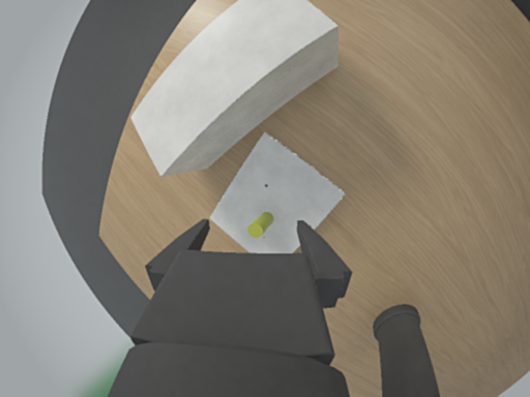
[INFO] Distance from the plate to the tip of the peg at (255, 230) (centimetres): 4.9
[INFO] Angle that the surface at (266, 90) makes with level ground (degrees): 90
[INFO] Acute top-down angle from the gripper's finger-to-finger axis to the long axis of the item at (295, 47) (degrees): 37
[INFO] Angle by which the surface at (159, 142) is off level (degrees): 0
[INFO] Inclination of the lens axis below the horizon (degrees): 68
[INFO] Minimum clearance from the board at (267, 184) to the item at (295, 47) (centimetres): 1.7
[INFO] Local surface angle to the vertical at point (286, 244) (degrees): 90
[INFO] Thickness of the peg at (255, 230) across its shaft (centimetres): 2.0
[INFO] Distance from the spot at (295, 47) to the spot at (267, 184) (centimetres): 18.4
